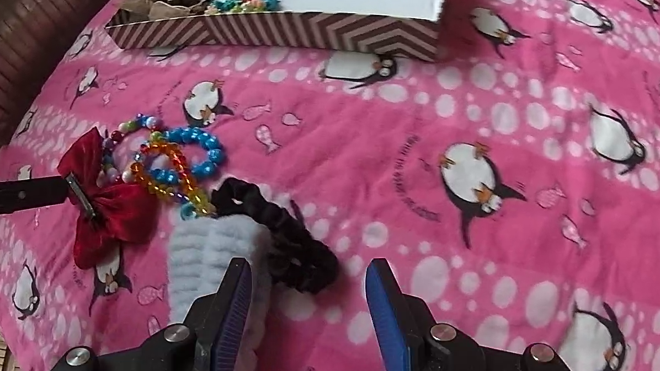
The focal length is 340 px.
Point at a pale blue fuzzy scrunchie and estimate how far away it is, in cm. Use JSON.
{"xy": [211, 237], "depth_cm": 15.7}
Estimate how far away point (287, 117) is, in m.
0.219
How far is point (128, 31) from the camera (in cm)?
28.4
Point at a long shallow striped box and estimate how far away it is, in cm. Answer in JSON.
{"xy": [288, 33], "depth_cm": 23.1}
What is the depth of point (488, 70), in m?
0.199
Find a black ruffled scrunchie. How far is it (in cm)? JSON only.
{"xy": [294, 248], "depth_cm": 14.9}
